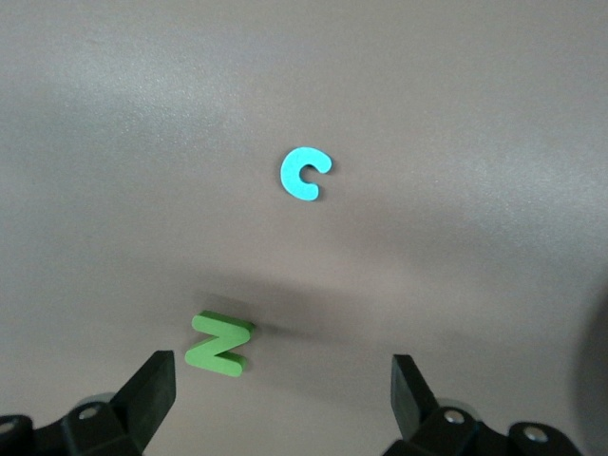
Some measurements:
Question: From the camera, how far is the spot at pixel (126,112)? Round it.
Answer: 18 cm or so.

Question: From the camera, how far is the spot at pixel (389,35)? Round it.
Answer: 17 cm or so.

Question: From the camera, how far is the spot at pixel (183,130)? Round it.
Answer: 18 cm or so.

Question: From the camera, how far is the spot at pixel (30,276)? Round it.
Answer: 20 cm or so.

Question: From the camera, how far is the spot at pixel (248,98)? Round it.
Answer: 18 cm or so.

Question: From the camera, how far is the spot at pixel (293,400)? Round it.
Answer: 21 cm or so.

